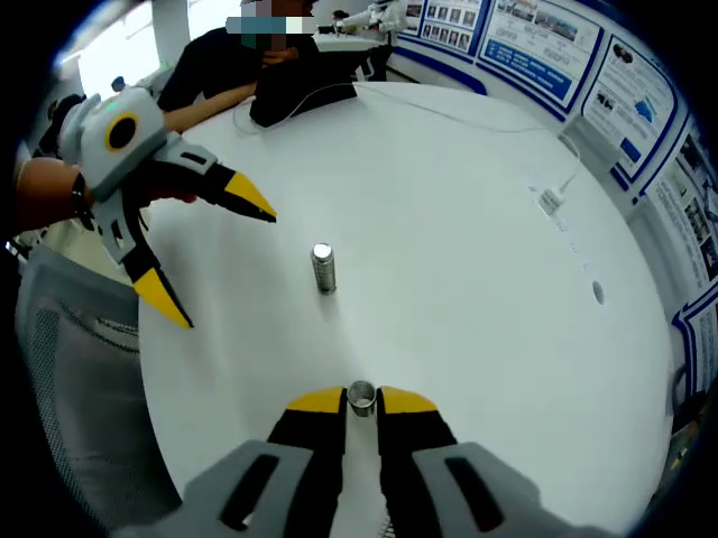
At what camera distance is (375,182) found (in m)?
0.267

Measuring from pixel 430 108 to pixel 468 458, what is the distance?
57.4 cm

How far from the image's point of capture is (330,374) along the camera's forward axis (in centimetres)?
16.8

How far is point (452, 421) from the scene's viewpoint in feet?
0.510

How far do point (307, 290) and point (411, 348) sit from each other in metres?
0.098

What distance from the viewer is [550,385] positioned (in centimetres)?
17.0

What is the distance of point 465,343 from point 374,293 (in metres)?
0.092

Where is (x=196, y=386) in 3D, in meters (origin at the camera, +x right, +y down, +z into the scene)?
(-0.140, 0.092, 0.147)

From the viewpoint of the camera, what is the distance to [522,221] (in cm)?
26.8

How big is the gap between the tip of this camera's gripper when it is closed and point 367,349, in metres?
0.054

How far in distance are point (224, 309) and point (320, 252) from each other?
0.109 m

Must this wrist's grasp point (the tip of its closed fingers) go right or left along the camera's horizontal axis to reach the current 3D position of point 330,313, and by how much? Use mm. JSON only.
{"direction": "left", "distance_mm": 31}

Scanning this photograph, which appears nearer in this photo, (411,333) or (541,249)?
(411,333)

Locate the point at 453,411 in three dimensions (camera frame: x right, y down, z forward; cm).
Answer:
(7.4, 11.0, 15.9)

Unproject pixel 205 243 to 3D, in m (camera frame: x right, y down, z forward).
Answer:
(-0.167, -0.035, 0.210)

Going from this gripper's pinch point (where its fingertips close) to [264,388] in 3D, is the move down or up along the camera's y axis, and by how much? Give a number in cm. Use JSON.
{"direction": "down", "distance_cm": 2.4}

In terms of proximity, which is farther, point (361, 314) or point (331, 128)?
point (331, 128)

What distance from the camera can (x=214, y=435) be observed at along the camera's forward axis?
131 mm

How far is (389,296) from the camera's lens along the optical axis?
0.661ft

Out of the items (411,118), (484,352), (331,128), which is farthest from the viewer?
(411,118)

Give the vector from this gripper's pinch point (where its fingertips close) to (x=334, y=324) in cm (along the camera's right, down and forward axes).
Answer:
(-2.7, -2.4, 6.1)

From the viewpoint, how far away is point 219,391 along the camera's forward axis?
14.9 cm

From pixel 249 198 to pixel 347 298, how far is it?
0.367 ft

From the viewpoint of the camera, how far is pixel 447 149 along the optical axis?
0.325 m

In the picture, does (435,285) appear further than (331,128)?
No

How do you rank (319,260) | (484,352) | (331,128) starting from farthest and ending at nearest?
(331,128)
(484,352)
(319,260)

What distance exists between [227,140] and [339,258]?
315 millimetres
